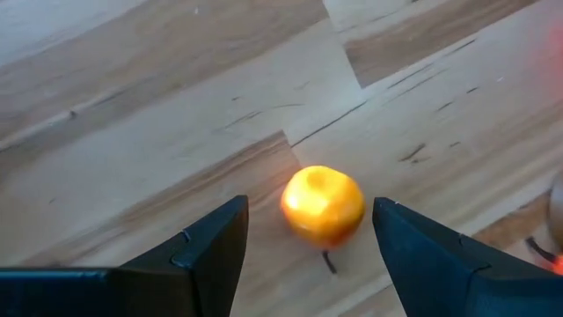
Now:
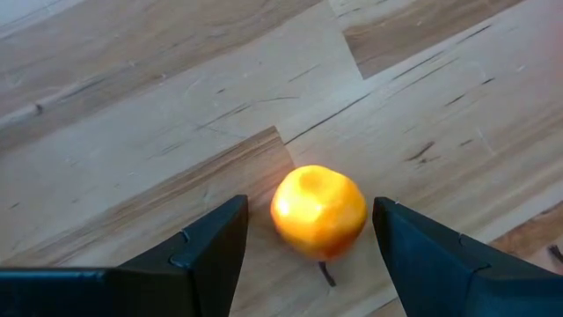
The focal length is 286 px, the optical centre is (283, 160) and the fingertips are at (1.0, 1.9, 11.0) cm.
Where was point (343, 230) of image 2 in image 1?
[345, 222]
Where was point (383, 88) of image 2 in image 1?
[379, 96]
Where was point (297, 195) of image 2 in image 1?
[305, 191]
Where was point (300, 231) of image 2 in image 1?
[307, 223]
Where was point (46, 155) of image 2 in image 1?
[78, 157]
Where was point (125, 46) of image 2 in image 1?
[150, 58]
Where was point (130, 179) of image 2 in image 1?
[153, 178]
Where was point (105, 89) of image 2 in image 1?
[133, 96]
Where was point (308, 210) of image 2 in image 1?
[314, 205]
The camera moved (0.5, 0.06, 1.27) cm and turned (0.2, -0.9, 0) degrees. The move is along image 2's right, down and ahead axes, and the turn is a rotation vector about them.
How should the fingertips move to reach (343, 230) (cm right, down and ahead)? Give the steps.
In image 1: (345, 222)
Lens distortion: small
With the camera's turn undone = (345, 222) rotated by (-0.2, 0.9, 0) degrees = (350, 223)
Shift in x = 350 - 343 = 7 px, too small to triangulate
Depth by eye ~ 9.0 cm
Right of the camera = (x - centre x) * depth / focal length = (343 - 283) * 9.0 / 286 = 1.9 cm
Down from the camera = (y - centre y) * depth / focal length = (230 - 160) * 9.0 / 286 = 2.2 cm
Offset = (right, down, depth) - fingertips = (1.9, 2.2, 9.0) - (1.0, 1.9, 11.0) = (0.9, 0.3, -2.0) cm
Between the fingers? yes
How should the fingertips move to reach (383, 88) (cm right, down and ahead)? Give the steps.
In image 1: (379, 96)
Lens distortion: small
With the camera's turn undone = (379, 96) rotated by (-0.2, 0.9, 0) degrees = (384, 97)
Shift in y = 97 - 88 = 9 px, too small to triangulate
Depth by eye ~ 11.4 cm
Right of the camera = (x - centre x) * depth / focal length = (383 - 283) * 11.4 / 286 = 4.0 cm
Down from the camera = (y - centre y) * depth / focal length = (88 - 160) * 11.4 / 286 = -2.9 cm
Offset = (right, down, depth) - fingertips = (4.0, -2.9, 11.4) - (1.0, 1.9, 11.0) = (3.0, -4.8, 0.4) cm
Between the fingers? no
